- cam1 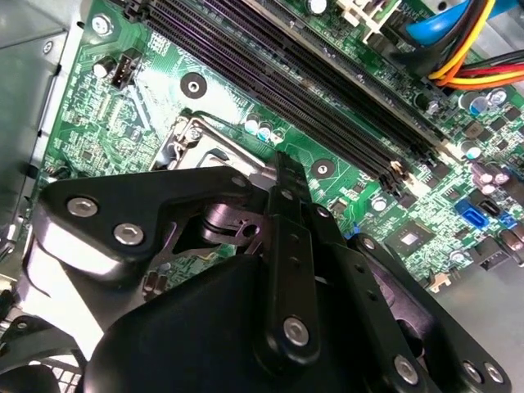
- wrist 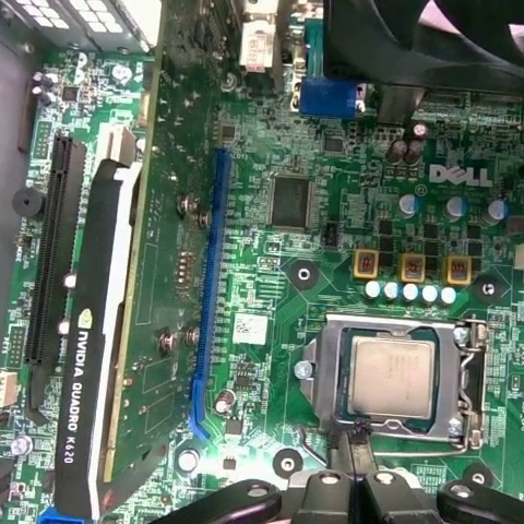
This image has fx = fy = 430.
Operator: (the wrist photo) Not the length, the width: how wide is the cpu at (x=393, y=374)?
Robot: 0.03 m
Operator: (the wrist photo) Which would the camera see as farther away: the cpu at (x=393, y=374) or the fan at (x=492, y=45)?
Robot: the cpu
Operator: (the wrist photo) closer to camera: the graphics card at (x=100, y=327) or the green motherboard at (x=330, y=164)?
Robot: the graphics card
